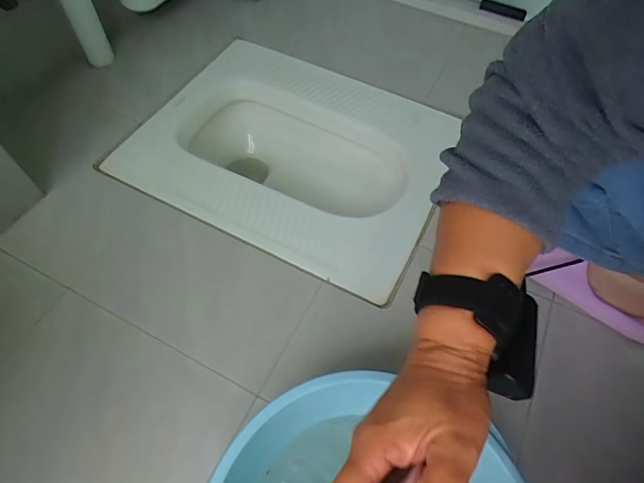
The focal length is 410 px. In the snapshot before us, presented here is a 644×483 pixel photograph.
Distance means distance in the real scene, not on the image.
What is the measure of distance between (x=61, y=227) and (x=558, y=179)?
2.142ft

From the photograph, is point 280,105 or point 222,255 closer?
point 222,255

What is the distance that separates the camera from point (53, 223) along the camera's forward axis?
62.4 centimetres

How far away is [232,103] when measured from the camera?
851 mm

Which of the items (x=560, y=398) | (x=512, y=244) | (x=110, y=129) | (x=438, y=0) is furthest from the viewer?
(x=438, y=0)

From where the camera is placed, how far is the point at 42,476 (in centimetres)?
44.3

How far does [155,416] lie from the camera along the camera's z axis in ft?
1.572

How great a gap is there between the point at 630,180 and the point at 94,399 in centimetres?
59.1

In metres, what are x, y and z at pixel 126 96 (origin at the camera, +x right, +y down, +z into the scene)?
(-0.384, -0.286, 0.806)

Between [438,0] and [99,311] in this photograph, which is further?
[438,0]

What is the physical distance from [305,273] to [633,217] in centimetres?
38.1

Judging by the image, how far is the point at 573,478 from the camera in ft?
1.512

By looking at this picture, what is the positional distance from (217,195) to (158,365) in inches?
10.84

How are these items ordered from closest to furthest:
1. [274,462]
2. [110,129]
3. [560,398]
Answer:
1. [274,462]
2. [560,398]
3. [110,129]

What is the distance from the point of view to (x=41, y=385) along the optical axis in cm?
49.6

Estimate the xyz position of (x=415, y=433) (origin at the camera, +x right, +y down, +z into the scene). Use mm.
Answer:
(48, 100, 212)

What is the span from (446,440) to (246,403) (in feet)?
1.114

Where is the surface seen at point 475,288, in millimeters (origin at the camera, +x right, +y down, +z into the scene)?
(94, 29, 252)

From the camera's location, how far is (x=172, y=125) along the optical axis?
0.757 m

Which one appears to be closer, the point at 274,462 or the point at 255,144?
the point at 274,462

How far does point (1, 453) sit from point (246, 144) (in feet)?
2.071

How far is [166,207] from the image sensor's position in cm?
64.8

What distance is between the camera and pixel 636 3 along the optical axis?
0.200 metres
